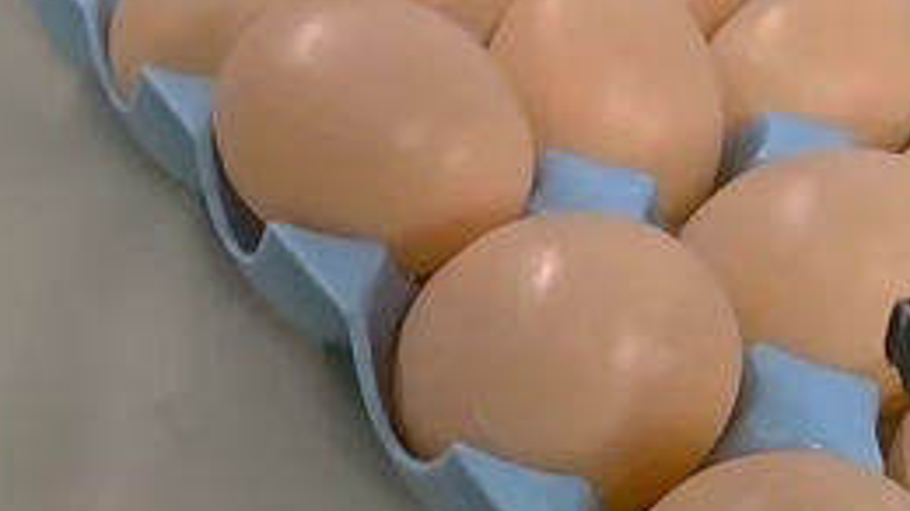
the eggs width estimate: 4.4cm
